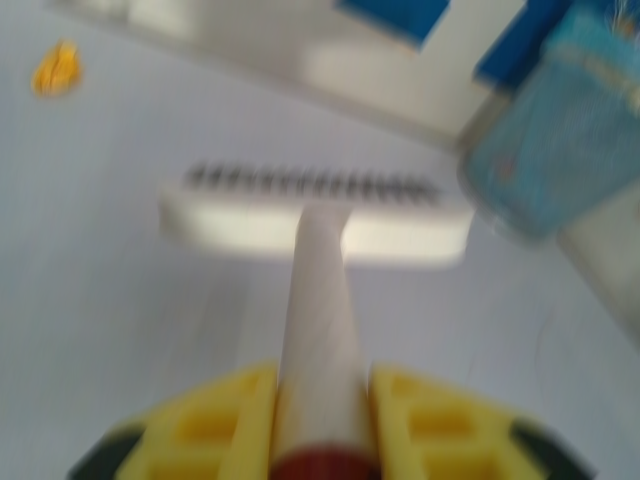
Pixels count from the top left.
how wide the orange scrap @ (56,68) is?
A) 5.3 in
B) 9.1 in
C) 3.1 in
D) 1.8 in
D) 1.8 in
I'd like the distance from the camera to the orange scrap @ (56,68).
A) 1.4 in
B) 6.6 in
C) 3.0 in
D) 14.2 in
D) 14.2 in
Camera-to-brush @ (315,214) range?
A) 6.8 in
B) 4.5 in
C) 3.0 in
A) 6.8 in
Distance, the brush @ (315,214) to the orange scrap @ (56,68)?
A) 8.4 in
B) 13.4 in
B) 13.4 in
